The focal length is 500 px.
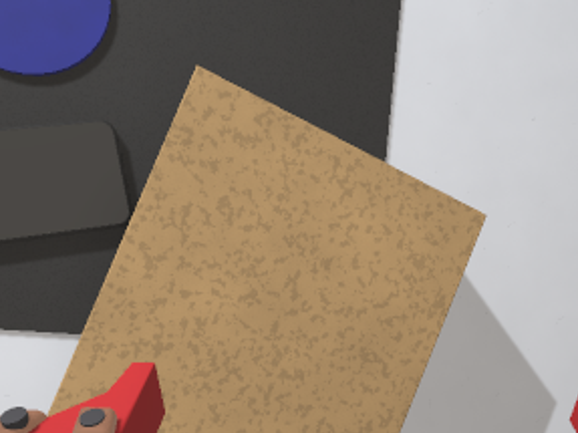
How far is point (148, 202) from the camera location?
10.91 inches

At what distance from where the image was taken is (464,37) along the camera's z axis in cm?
41.3

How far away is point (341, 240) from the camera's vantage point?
0.294 m

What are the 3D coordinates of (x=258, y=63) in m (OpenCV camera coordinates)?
(-0.020, -0.101, 0.378)

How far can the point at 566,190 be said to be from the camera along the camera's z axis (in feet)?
1.362

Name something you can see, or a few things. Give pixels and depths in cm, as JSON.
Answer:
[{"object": "box", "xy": [274, 309], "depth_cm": 28.1}]

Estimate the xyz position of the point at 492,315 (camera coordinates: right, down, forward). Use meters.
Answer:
(0.166, 0.083, 0.389)

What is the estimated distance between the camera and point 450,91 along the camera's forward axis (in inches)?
15.97

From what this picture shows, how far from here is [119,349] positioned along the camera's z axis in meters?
0.264

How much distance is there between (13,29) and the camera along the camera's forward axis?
0.348 m

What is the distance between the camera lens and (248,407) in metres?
0.271
